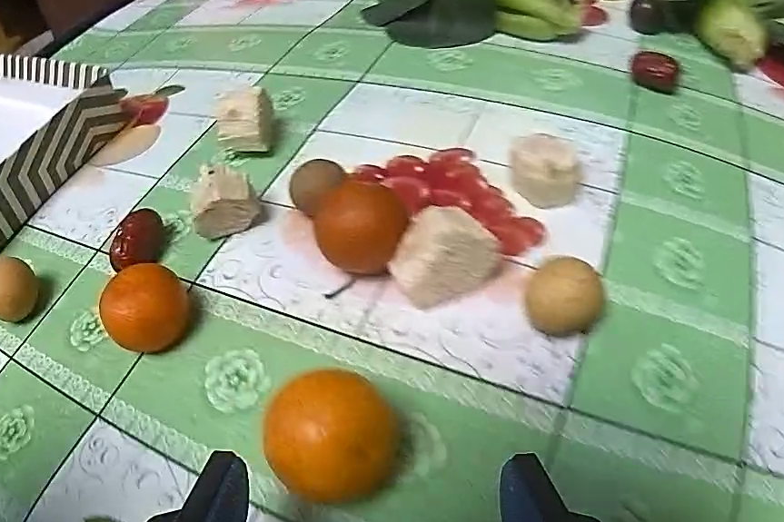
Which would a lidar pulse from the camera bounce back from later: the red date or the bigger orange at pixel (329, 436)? the red date
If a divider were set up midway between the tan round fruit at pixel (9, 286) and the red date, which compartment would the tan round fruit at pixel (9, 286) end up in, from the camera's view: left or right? left
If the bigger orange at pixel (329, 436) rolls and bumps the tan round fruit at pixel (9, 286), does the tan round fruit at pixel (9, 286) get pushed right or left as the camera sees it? left
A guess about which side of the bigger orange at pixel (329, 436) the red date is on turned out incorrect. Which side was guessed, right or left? right
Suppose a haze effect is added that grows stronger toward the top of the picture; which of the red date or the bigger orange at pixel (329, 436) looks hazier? the red date
